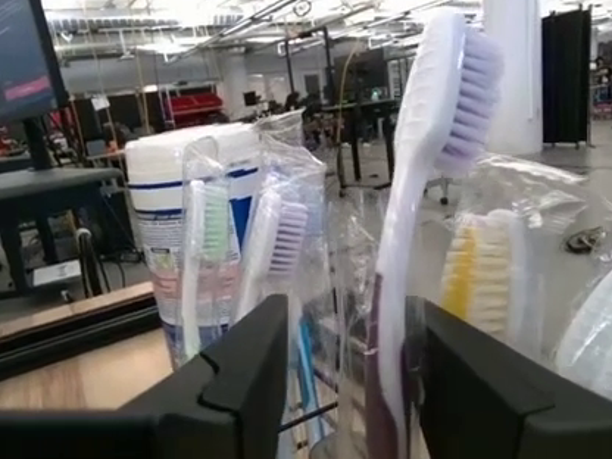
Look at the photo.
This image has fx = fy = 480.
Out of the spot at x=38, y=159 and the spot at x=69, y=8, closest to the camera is the spot at x=38, y=159.
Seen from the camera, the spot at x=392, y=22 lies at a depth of 5.6 meters.
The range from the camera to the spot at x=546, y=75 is 5.6 meters.
